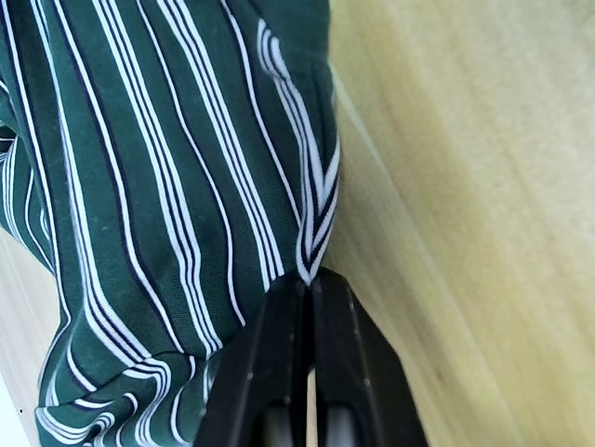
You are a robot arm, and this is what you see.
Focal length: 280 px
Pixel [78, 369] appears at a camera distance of 11 cm.
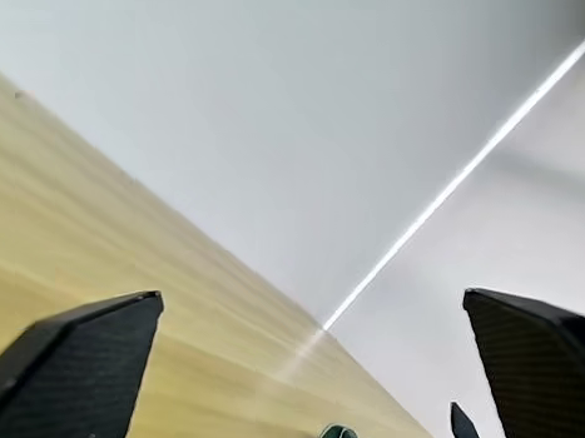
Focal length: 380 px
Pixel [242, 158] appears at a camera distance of 74 cm.
